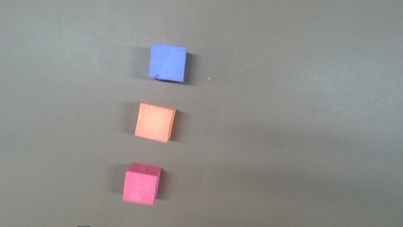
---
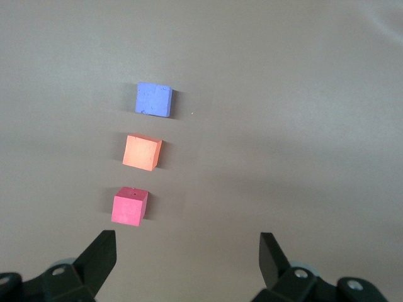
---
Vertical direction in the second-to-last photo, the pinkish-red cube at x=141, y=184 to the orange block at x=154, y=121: up.
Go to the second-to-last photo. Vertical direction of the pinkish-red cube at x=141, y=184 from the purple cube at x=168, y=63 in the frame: down
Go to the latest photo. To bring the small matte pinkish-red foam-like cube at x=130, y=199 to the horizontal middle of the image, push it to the right.
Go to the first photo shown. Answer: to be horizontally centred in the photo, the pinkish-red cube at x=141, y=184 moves right.
